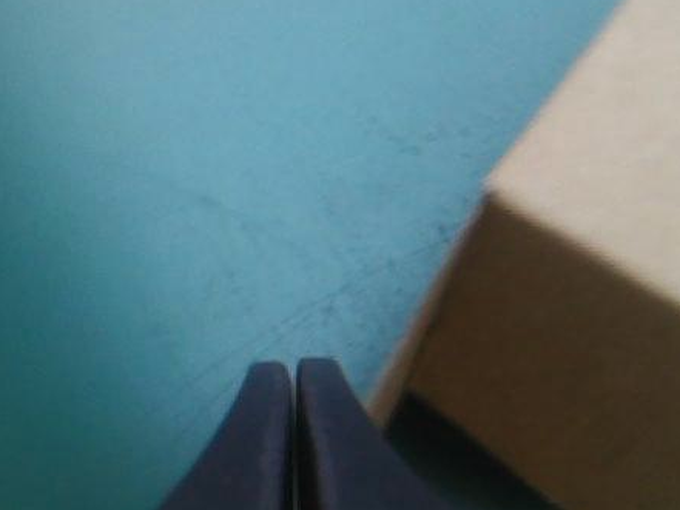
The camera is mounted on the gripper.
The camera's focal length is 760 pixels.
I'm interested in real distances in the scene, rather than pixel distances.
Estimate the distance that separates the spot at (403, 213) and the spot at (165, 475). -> 0.167m.
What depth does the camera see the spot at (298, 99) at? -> 0.404m.
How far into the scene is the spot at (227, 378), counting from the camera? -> 0.350m.
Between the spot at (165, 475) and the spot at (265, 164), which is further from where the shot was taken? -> The spot at (265, 164).
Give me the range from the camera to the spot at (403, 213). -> 0.384m.
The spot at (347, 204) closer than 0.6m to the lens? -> Yes.
